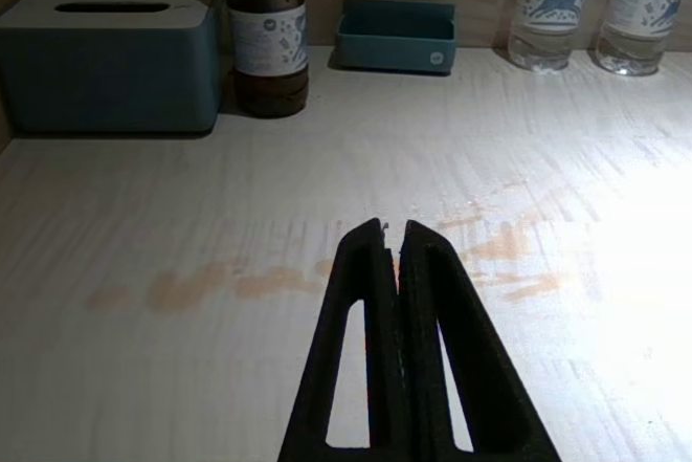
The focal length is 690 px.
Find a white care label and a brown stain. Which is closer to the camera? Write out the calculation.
White care label: pixel (267, 33), depth ~ 53.3 cm
Brown stain: pixel (178, 291), depth ~ 40.6 cm
Comparison: 40.6 < 53.3
Closer: brown stain
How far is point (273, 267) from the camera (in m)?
0.424
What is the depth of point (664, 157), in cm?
54.3
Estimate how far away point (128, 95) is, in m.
0.522
